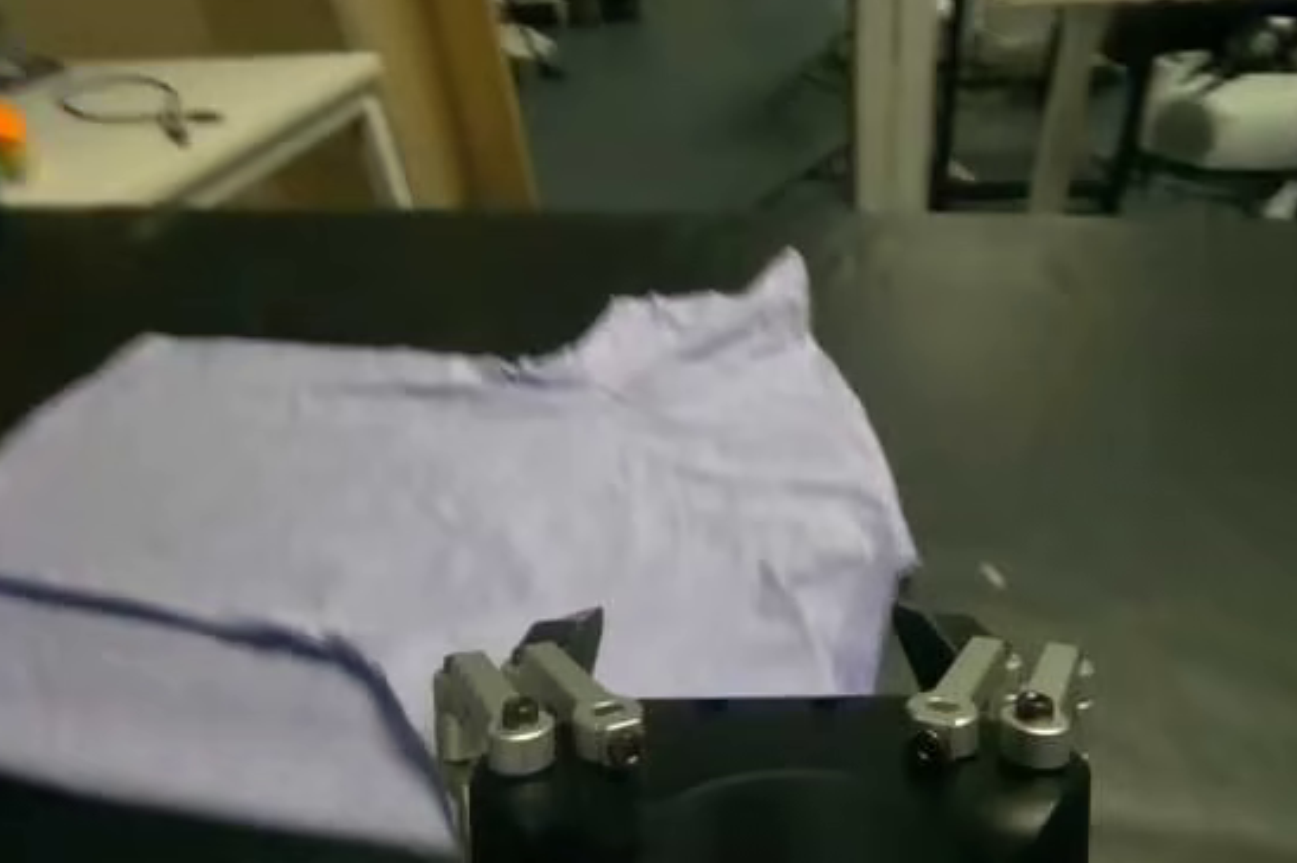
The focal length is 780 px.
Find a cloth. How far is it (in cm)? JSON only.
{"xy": [385, 501], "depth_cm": 42.9}
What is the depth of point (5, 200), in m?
0.86
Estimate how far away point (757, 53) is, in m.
3.90
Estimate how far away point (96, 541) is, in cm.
42.0
